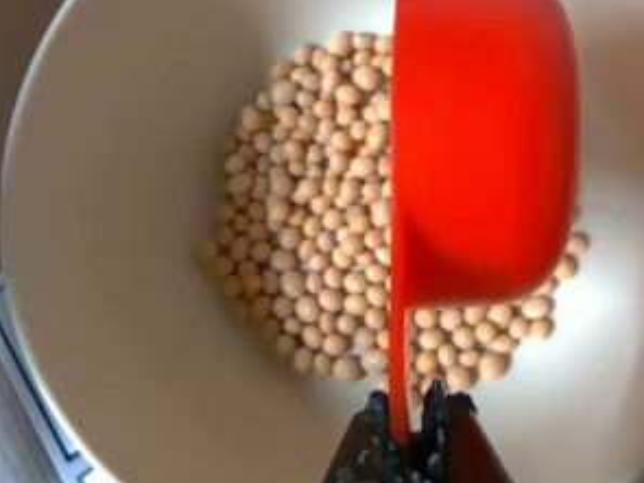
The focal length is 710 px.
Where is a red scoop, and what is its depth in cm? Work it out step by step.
Position in the image: (483, 108)
Opposite edges: (393, 202), (572, 204)
Span in pixels = √((572 − 393)² + (204 − 202)²) = 179 px
Real span ≈ 2.8 cm
Depth = focal length × real span ÷ span in pixels = 710 × 2.8 ÷ 179 = 11.1 cm
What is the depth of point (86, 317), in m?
0.17
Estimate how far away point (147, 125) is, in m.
0.20
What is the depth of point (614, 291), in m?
0.19
